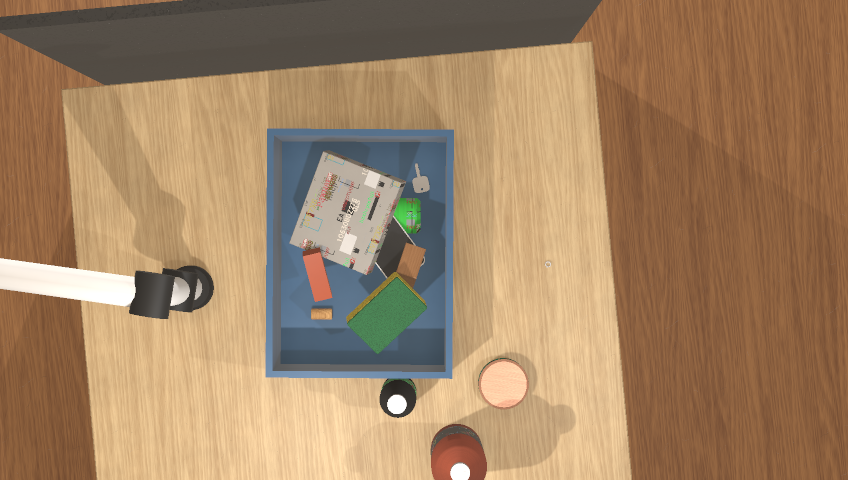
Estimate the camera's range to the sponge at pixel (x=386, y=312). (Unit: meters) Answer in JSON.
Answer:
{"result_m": 2.85}
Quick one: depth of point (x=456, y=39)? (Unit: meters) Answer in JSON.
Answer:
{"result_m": 3.27}
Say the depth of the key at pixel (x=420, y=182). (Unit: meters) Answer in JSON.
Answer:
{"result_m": 3.01}
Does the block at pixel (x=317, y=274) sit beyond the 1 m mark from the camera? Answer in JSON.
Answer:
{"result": true}
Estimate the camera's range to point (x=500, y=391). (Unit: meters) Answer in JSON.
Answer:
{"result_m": 2.98}
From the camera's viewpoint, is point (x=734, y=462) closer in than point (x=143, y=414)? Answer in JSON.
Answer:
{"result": false}
